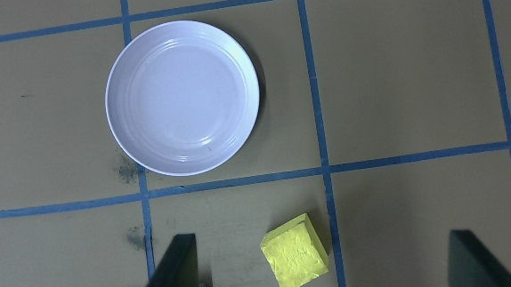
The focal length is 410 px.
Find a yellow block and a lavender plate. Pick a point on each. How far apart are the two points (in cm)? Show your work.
Yellow block: pixel (296, 252), depth ~ 46.9 cm
Lavender plate: pixel (182, 97), depth ~ 54.7 cm
Gap in the image plane ~ 23.2 cm
Depth gap = 54.7 - 46.9 = 7.8 cm
Total distance = sqrt(gap in the image plane**2 + depth gap**2) = sqrt(23.2**2 + 7.8**2) = 24.5 cm
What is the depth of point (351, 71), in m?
0.545
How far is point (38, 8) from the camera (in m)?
0.570
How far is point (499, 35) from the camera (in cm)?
54.1
